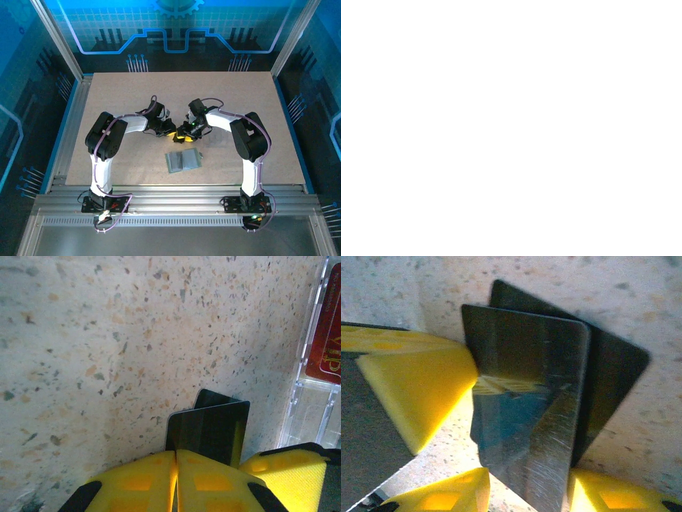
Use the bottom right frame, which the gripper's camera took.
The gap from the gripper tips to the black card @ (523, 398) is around 3.4 cm.
